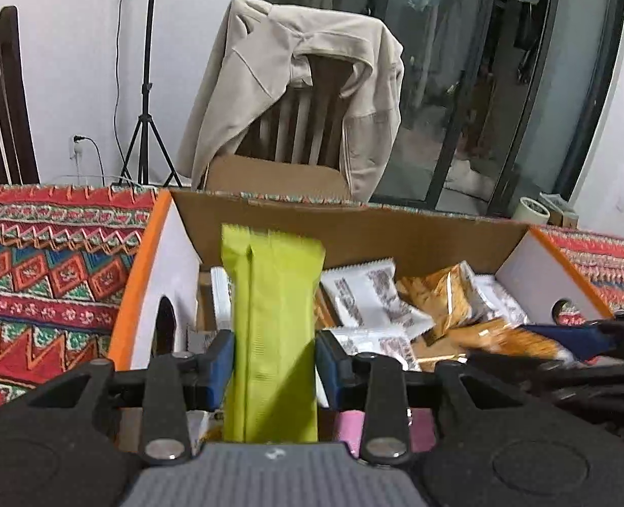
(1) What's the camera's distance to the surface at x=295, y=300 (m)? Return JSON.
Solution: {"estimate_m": 0.153}
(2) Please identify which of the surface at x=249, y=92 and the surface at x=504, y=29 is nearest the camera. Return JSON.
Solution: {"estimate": "surface at x=249, y=92"}
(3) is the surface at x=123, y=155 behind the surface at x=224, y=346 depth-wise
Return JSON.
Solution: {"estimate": true}
